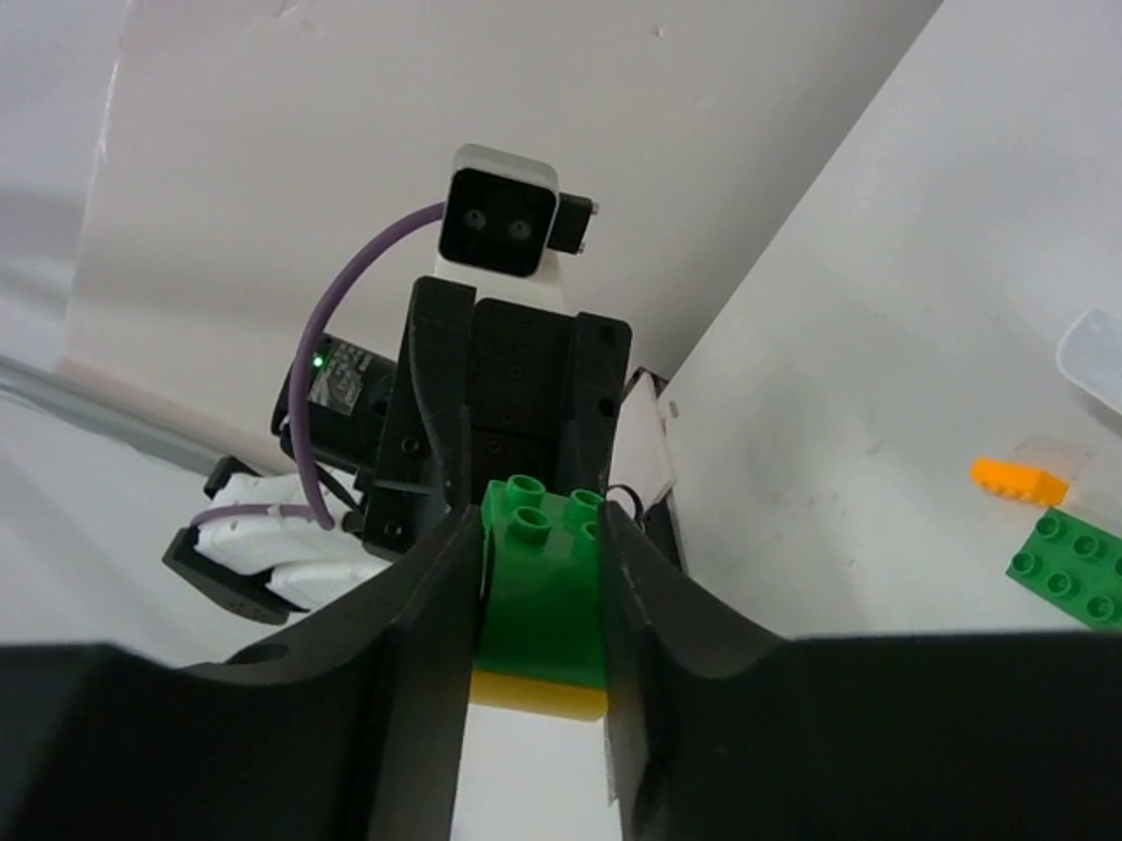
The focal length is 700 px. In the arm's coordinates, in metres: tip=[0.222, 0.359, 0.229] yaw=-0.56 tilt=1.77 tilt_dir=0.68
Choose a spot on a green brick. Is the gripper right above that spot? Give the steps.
Green brick: pixel (544, 605)
Spot straight below the gripper: right of the picture
Gap right in the picture ≈ -0.009 m
Gap up in the picture ≈ -0.015 m
Picture right, in the arm's axes = (cos(yaw), sin(yaw)) = (cos(-0.56), sin(-0.56)) = (0.847, -0.531)
Picture up, in the arm's axes = (-sin(yaw), cos(yaw)) = (0.531, 0.847)
Move = gap right · picture right + gap up · picture up = -0.009 · (0.847, -0.531) + (-0.015) · (0.531, 0.847) = (-0.016, -0.008) m
Target = tip + move = (0.222, 0.359) + (-0.016, -0.008) = (0.206, 0.351) m
Length of the move = √((-0.016)² + (-0.008)²) = 0.018 m
Lined up (within 0.02 m)? 0.018 < 0.02, so yes
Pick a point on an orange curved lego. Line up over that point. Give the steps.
Orange curved lego: pixel (1022, 482)
Spot straight below the gripper: right of the picture
Gap right in the picture ≈ 0.044 m (measured parallel to the ground, though from here the point appears left of the landing spot)
Gap up in the picture ≈ 0.104 m
Picture right, in the arm's axes = (cos(yaw), sin(yaw)) = (cos(-0.56), sin(-0.56)) = (0.847, -0.531)
Picture up, in the arm's axes = (-sin(yaw), cos(yaw)) = (0.531, 0.847)
Move = gap right · picture right + gap up · picture up = 0.044 · (0.847, -0.531) + 0.104 · (0.531, 0.847) = (0.092, 0.065) m
Target = tip + move = (0.222, 0.359) + (0.092, 0.065) = (0.314, 0.424) m
Length of the move = √(0.092² + 0.065²) = 0.113 m
Lined up already (within 0.02 m)? 0.113 ≥ 0.02, so no
